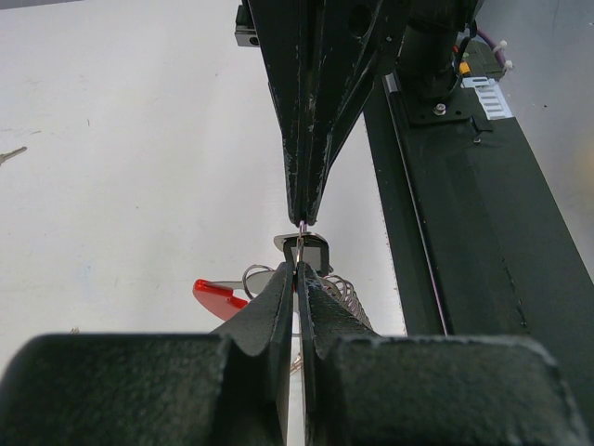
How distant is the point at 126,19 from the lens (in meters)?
0.566

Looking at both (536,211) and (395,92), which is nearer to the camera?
(536,211)

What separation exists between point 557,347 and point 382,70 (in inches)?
10.48

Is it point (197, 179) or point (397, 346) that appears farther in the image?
point (197, 179)

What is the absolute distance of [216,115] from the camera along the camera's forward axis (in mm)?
449

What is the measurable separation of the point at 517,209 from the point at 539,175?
5.2cm

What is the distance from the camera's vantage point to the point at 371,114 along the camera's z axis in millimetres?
434

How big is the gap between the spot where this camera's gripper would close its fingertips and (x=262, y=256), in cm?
20.7

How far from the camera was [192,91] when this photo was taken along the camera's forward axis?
47.4 centimetres

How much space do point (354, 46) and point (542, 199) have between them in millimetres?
324

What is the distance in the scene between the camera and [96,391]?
0.031 metres

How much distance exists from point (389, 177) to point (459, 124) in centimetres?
10.7

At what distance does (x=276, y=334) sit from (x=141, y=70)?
535 millimetres

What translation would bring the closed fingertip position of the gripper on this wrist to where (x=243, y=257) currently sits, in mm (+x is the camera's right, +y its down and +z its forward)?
(-52, 11, 205)

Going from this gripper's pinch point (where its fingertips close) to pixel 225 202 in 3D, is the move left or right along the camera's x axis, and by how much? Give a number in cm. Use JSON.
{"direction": "left", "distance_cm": 7.7}

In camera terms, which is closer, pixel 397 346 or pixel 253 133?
pixel 397 346

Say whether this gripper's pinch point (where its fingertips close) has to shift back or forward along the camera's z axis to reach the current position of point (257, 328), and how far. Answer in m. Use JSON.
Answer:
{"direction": "back", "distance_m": 0.068}

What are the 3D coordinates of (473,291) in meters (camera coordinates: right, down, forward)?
(0.154, 0.055, 0.319)

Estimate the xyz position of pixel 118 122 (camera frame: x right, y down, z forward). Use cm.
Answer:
(-22.9, -13.5, 45.8)

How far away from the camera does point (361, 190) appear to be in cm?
38.2

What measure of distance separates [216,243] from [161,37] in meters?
0.365

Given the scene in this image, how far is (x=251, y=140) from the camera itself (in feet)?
1.393

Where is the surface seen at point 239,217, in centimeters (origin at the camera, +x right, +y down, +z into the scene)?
(-6.1, -1.1, 37.7)

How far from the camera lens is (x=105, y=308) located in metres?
0.342

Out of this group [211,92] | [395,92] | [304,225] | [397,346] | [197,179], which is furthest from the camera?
[211,92]

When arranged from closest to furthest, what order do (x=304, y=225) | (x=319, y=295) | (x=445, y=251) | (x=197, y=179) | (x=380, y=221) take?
(x=319, y=295)
(x=304, y=225)
(x=445, y=251)
(x=380, y=221)
(x=197, y=179)

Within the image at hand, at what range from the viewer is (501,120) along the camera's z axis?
40.7 cm
